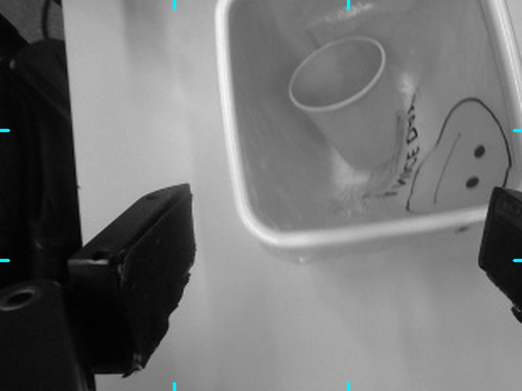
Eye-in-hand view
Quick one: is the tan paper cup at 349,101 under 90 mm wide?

yes

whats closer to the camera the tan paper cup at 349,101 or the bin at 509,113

the bin

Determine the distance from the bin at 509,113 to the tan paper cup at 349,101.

91 mm

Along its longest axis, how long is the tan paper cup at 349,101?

93 mm

